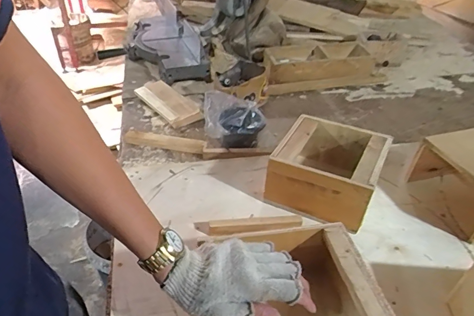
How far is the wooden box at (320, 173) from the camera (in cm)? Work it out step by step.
Opposite edges: (269, 155), (373, 194)
Actual size ~ 20.0 cm
Size in pixels = sqrt((373 - 269)**2 + (194 - 155)**2) = 111 px
Focal length ~ 380 px
Distance from the camera = focal length * actual size / size in pixels = 380 * 20.0 / 111 = 68.5 cm
